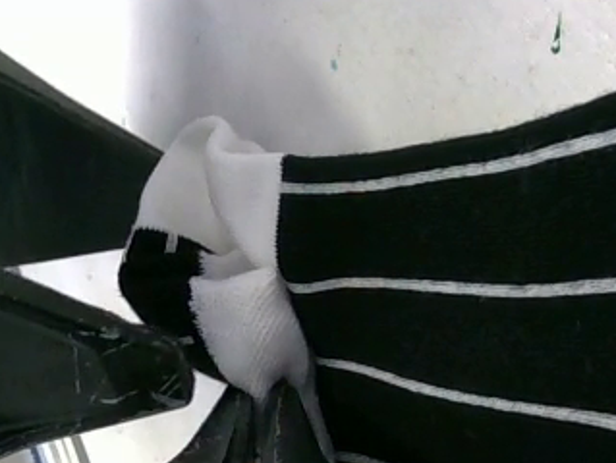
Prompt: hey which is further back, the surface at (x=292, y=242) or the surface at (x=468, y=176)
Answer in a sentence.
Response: That's the surface at (x=292, y=242).

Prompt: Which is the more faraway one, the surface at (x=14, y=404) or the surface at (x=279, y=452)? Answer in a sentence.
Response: The surface at (x=14, y=404), it's more distant.

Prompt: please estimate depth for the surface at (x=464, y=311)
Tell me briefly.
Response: Somewhere near 0.105 m.

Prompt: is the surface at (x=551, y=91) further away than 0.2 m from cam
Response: no

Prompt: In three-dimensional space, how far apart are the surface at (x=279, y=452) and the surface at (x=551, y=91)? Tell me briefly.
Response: Straight line: 0.059 m.

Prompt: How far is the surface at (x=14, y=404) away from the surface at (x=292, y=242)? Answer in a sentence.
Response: My estimate is 0.054 m.

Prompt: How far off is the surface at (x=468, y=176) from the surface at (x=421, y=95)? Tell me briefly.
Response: 0.021 m

